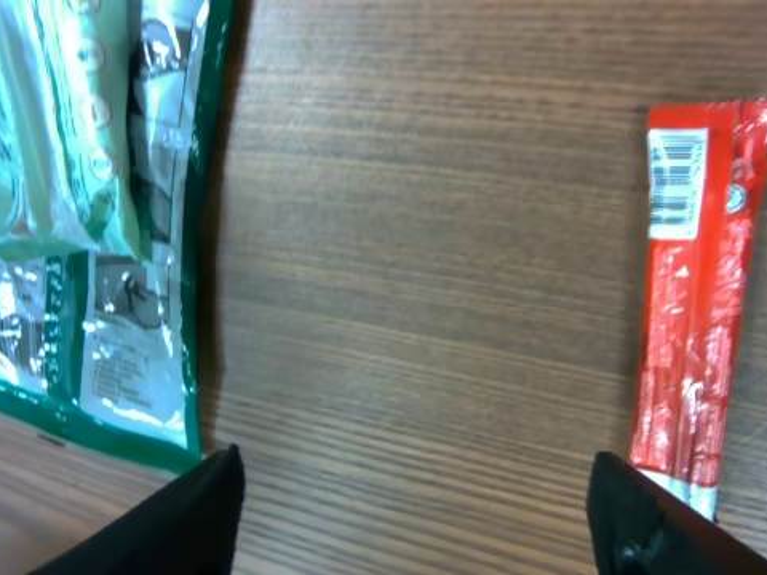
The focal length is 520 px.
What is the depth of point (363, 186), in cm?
19.5
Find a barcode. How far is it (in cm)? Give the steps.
Position in the image: (678, 146)
Edges: (678, 130), (678, 238)
Apparent size = 238 - 130 = 108 px
Real size ≈ 3.2 cm
Distance = focal length * real size / apparent size = 520 * 3.2 / 108 = 15.4 cm
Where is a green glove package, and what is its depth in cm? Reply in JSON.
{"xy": [80, 313], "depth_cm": 24.4}
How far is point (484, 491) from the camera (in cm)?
21.5
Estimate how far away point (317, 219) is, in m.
0.20
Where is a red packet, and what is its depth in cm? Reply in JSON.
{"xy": [710, 138], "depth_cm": 15.0}
